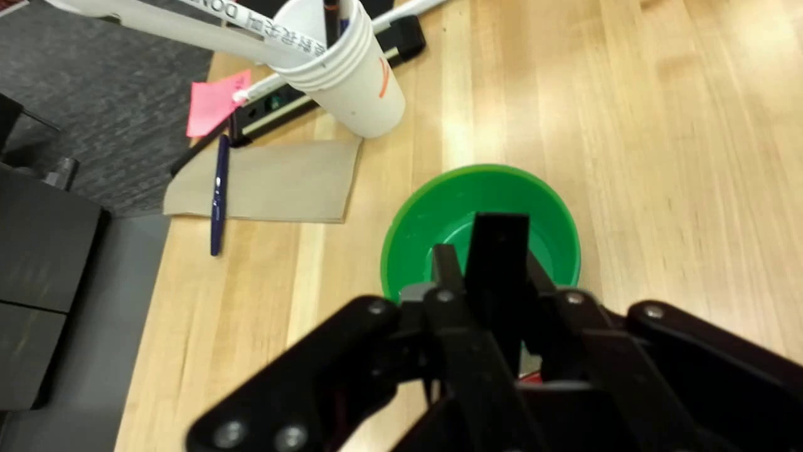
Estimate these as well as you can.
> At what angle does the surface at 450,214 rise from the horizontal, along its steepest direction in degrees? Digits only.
72
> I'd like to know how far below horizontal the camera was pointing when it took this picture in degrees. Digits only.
56
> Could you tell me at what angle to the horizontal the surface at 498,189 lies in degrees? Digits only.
74
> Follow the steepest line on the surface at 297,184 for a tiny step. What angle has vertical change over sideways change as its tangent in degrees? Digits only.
1
